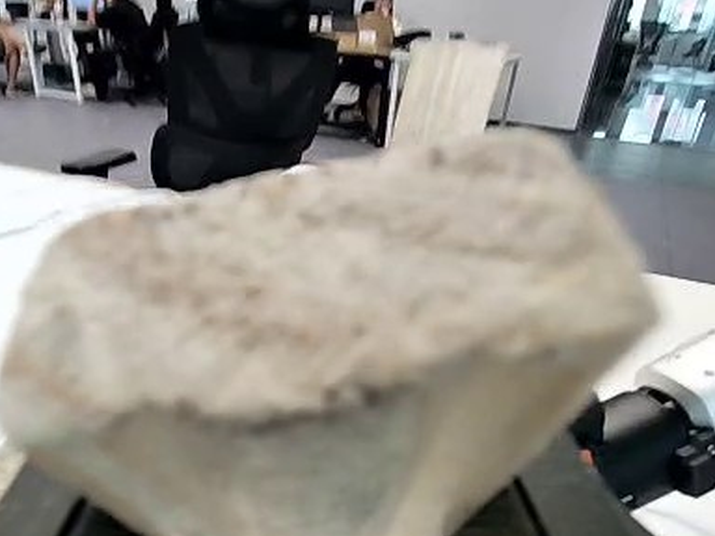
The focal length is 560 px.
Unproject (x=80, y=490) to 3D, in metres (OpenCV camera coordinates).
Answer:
(-0.030, 0.024, 0.055)

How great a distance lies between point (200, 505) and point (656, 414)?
249 mm

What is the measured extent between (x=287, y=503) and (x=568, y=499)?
3.1 cm

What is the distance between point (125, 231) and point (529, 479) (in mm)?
51

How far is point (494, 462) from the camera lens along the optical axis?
0.195 feet

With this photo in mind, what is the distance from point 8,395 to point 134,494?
0.02 metres

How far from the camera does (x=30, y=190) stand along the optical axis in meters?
0.79

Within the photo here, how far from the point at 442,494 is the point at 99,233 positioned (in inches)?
1.81

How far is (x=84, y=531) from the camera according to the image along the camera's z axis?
54 millimetres

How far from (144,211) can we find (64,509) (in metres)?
0.03

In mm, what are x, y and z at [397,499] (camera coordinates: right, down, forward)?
(5, 25, 60)

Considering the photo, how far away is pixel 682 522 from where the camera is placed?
1.070ft

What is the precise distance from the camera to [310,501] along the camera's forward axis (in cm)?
5.6

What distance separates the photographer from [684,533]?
318 mm

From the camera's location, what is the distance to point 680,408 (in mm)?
256

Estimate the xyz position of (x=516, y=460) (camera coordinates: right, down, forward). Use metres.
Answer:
(0.017, 0.021, 0.061)

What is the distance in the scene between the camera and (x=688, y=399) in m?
0.25

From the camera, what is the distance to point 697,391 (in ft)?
0.83
